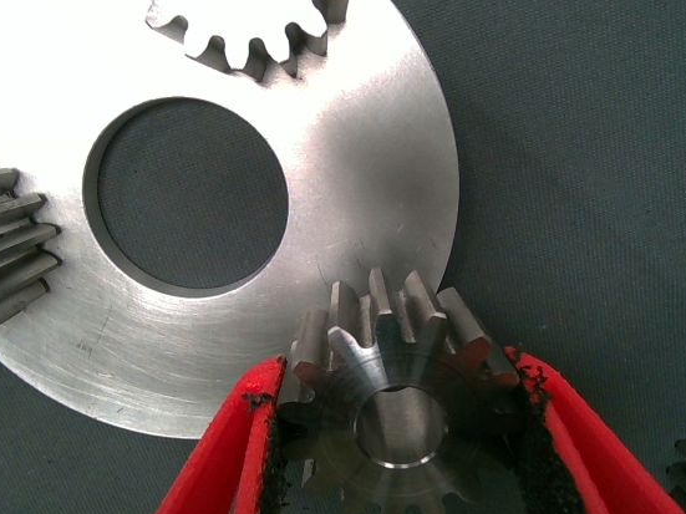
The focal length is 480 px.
Q1. Estimate the camera's range to the point at (549, 271).
(A) 14 centimetres (B) 9 centimetres
A1. (A)

Q2. Estimate the camera's range to the smaller gear at (396, 429).
(A) 8 centimetres (B) 5 centimetres
A2. (A)

Q3. Estimate the camera's range to the point at (46, 14).
(A) 49 centimetres (B) 11 centimetres (C) 23 centimetres
A3. (B)

Q4. Estimate the camera's range to the point at (489, 466).
(A) 8 centimetres (B) 14 centimetres
A4. (A)

